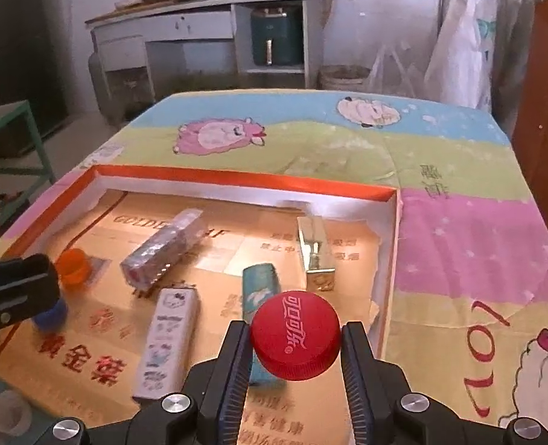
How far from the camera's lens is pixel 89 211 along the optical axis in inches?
13.39

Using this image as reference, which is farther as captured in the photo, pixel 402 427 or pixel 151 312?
pixel 151 312

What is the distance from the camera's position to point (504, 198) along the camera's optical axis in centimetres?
31.1

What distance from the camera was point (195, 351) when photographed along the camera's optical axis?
0.689ft

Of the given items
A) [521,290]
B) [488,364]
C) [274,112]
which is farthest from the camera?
[274,112]

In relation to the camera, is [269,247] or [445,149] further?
[445,149]

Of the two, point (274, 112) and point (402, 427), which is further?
point (274, 112)

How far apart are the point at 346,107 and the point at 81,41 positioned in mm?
2627

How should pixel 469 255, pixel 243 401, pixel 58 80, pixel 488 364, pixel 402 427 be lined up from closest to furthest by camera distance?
pixel 402 427 < pixel 243 401 < pixel 488 364 < pixel 469 255 < pixel 58 80

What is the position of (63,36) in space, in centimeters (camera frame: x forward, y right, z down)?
(225.3, -162.4, -142.1)

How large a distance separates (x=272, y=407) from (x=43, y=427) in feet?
0.476

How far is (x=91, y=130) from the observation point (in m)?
2.268

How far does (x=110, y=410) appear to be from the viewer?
182mm

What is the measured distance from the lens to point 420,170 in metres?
0.355

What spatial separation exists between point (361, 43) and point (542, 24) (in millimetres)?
1311

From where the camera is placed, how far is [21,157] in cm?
208.0

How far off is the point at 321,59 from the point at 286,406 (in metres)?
1.903

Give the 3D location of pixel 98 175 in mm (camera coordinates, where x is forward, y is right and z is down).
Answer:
(359, -185, -51)

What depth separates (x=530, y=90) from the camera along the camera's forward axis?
0.746 m

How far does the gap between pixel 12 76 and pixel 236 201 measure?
262.6cm

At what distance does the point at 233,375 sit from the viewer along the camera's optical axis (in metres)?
0.094

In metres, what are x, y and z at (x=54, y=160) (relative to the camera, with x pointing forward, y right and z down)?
(2.008, -1.374, -0.395)
